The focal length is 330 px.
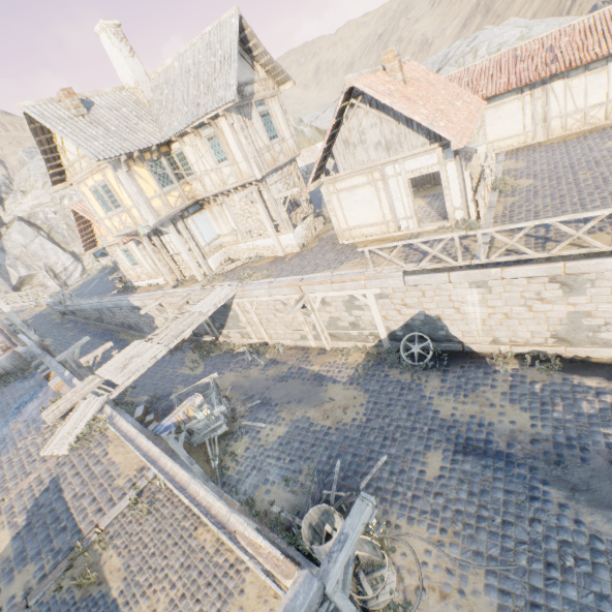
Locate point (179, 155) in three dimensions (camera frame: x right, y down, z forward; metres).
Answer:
(-6.25, -7.47, 16.57)

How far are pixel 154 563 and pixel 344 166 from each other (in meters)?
13.3

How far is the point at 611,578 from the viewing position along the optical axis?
587cm

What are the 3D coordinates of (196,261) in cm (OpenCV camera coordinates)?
(-629, -262, 1934)

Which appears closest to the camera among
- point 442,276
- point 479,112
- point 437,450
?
point 437,450

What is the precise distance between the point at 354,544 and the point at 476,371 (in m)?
7.41

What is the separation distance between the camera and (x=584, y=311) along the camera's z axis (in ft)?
29.5

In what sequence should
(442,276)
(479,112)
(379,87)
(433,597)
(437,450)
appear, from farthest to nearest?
(479,112), (379,87), (442,276), (437,450), (433,597)

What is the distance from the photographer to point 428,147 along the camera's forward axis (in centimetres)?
1146

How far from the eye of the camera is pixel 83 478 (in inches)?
343

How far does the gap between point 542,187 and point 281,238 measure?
11.4 metres

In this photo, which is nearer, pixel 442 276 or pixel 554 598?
pixel 554 598

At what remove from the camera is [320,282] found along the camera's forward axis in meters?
12.9

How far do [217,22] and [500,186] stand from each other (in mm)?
13731

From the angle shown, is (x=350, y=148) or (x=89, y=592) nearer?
(x=89, y=592)

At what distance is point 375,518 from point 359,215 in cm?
1147

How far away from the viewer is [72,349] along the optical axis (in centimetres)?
1772

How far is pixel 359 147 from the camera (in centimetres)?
1261

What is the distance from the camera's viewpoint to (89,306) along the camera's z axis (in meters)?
25.1

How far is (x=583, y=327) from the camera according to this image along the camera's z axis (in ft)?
30.4

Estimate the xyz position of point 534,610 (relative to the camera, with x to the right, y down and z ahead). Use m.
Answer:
(4.18, 5.54, 5.92)

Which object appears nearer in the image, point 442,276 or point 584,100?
point 442,276

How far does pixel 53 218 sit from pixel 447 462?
5873 cm
